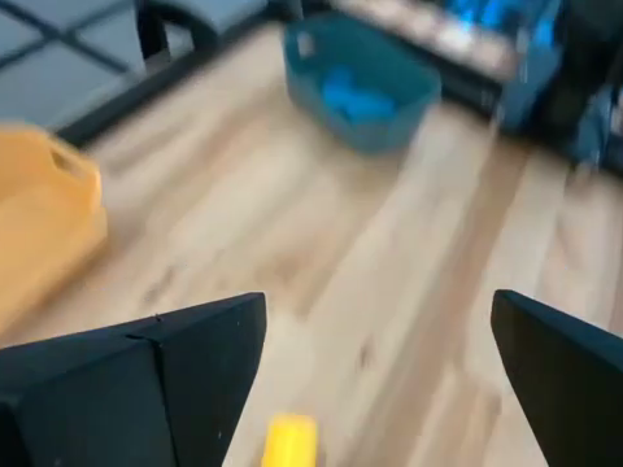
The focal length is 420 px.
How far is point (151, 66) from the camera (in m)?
0.42
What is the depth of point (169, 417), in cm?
6.0
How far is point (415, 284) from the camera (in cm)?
34.4
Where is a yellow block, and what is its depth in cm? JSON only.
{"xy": [291, 443], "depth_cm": 23.9}
